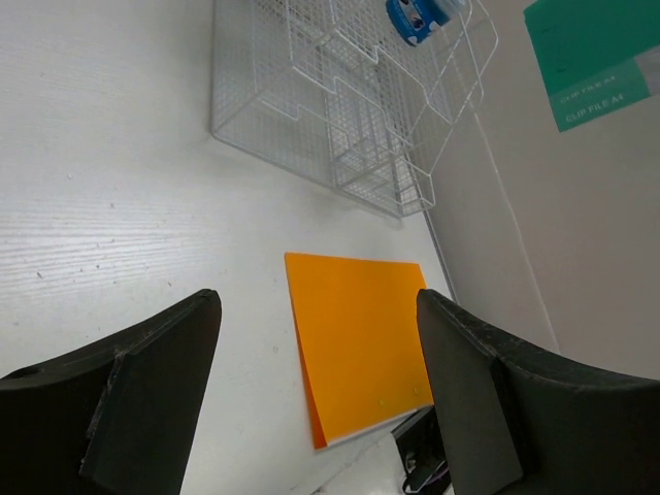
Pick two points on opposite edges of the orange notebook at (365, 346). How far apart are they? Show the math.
Real size ≈ 23.5 cm
Endpoints: (352, 258), (378, 425)
Size in pixels = √((378 − 352)² + (425 − 258)²) = 169 px
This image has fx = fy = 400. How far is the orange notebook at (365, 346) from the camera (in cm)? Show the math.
Distance = focal length × real size ÷ size in pixels = 400 × 23.5 ÷ 169 = 55.6 cm
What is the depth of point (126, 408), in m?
0.082
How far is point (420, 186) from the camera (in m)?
0.886
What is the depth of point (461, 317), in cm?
11.0
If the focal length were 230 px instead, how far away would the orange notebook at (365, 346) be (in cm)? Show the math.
Distance = focal length × real size ÷ size in pixels = 230 × 23.5 ÷ 169 = 32.0 cm
